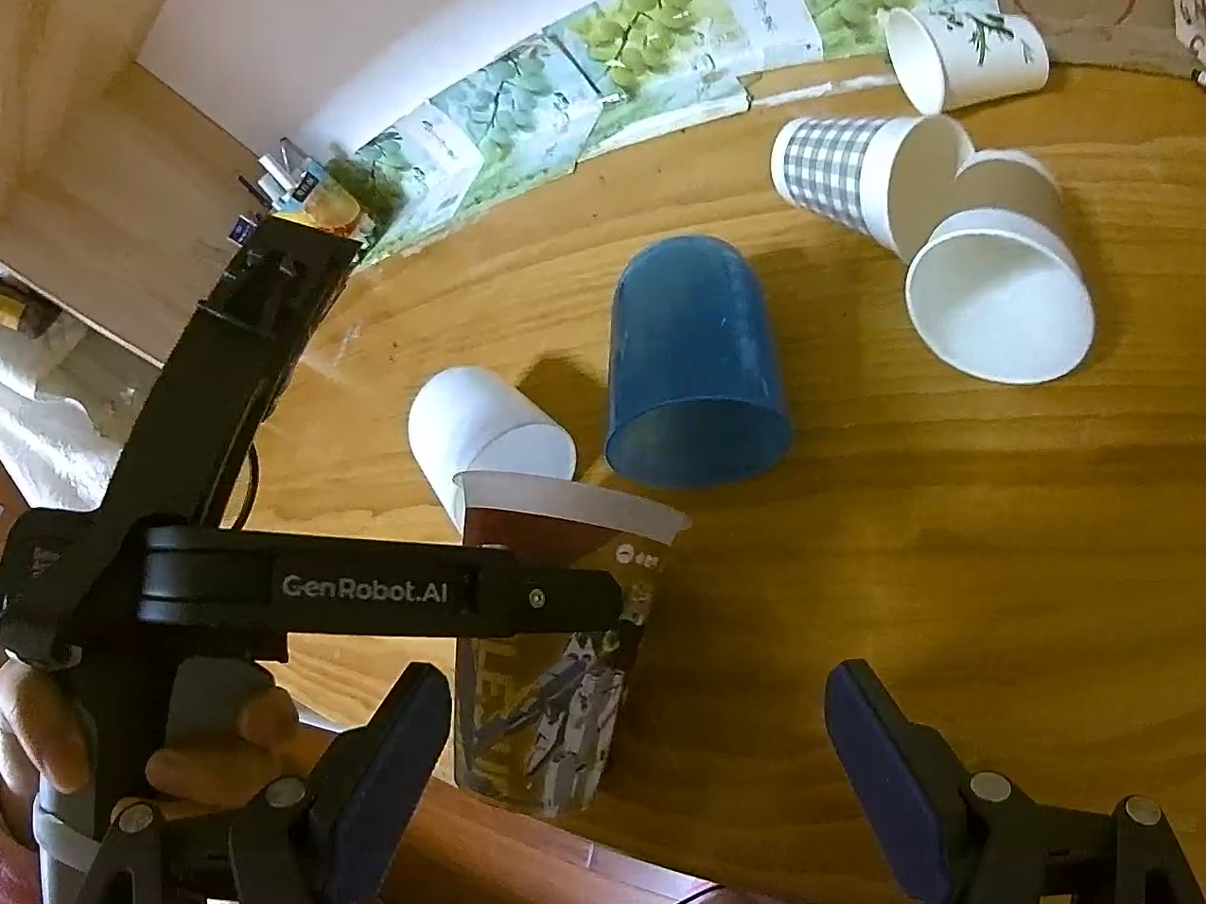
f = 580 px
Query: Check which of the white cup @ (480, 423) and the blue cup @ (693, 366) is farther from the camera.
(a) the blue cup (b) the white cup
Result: b
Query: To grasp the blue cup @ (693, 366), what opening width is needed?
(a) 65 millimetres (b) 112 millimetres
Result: a
